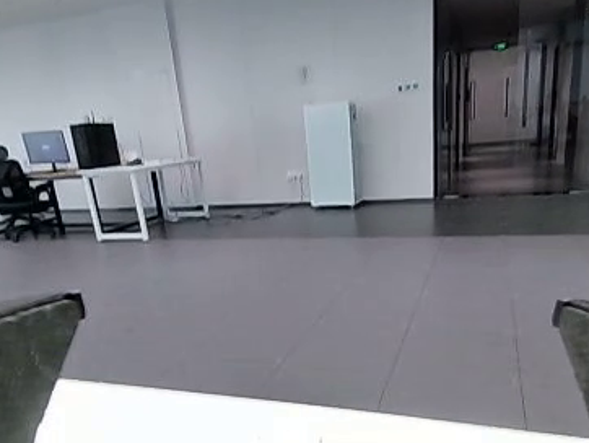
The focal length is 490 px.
distance camera pixel x=12, y=403
(Unit: metres) Roughly is fine.

0.08 m

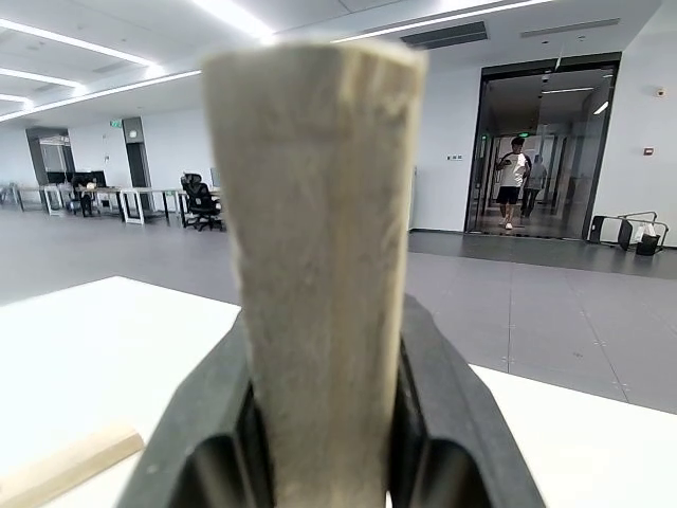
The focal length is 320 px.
distance camera pixel x=419, y=357
(Unit: metres) Roughly is fine.

0.06 m

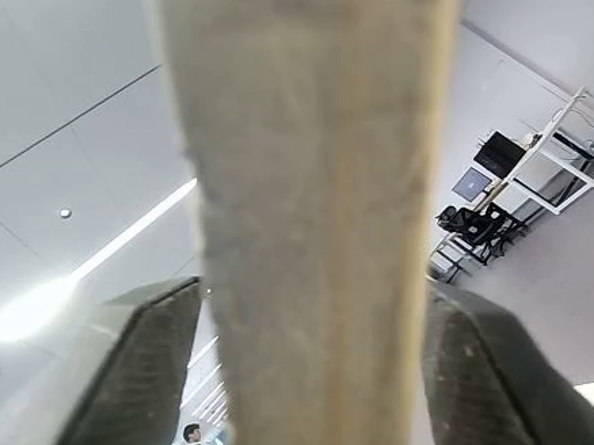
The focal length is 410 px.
distance camera pixel x=144, y=334
(Unit: metres) Roughly is fine.

0.07 m

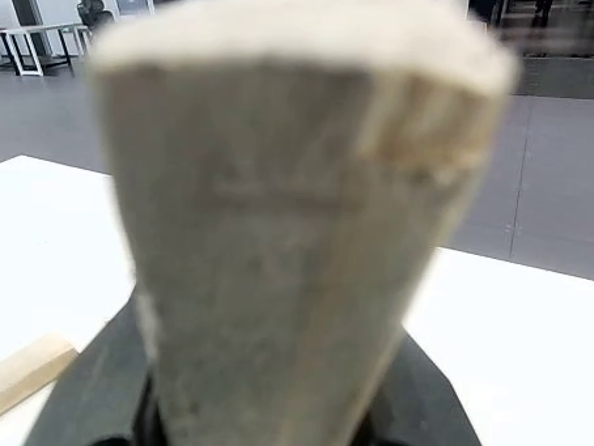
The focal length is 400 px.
distance camera pixel x=87, y=232
(Unit: metres) Roughly is fine.

0.43 m

